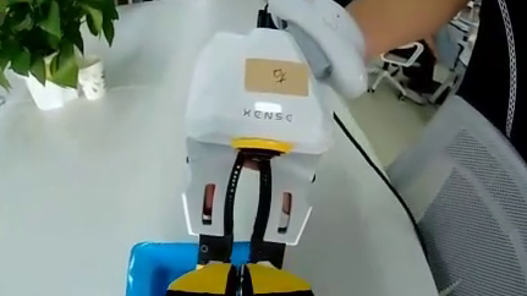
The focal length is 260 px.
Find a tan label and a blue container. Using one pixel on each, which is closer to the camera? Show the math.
Tan label: pixel (272, 76), depth ≈ 10.0 cm
Blue container: pixel (157, 263), depth ≈ 22.8 cm
Comparison: 10.0 < 22.8
Answer: tan label
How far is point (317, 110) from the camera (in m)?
0.099
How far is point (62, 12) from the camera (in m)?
0.329
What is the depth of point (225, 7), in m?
1.129
